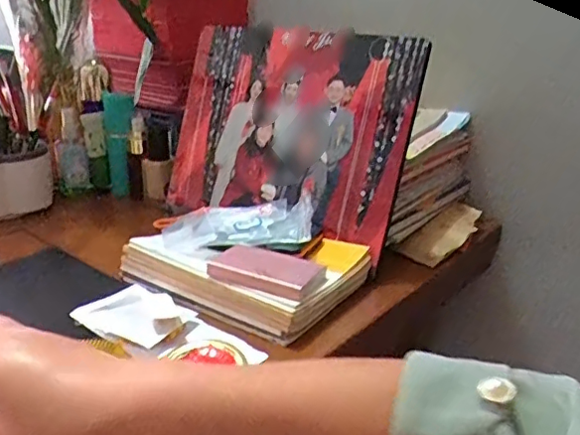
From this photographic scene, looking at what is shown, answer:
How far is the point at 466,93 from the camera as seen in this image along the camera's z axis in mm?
720

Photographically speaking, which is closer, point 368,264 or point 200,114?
point 368,264

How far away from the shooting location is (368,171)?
581mm

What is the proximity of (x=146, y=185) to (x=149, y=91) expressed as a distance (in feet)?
0.569

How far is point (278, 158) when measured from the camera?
64.9 cm

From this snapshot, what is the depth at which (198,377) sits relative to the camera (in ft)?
1.072

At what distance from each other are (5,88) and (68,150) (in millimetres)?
116

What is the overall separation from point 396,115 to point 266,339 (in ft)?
0.823

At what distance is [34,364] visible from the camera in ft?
1.064

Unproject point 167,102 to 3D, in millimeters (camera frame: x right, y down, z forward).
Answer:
(-181, -169, 851)

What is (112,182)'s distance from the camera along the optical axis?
810 millimetres

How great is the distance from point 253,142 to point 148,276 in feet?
0.667

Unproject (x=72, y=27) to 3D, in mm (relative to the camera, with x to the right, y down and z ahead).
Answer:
(-301, -262, 793)

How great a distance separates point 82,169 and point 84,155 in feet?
0.066

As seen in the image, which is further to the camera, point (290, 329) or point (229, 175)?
point (229, 175)

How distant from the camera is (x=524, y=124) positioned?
0.582 metres

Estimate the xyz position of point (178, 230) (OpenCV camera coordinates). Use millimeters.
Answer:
(-116, 14, 596)

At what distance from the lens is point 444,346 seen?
0.650 meters

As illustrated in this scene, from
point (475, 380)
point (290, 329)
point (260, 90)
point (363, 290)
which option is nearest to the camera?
point (475, 380)

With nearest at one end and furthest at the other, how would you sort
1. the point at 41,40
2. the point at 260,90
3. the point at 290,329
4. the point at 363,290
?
the point at 290,329
the point at 363,290
the point at 260,90
the point at 41,40

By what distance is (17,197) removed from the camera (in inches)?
28.25

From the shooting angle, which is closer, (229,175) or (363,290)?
(363,290)

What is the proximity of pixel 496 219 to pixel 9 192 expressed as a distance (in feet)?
2.089
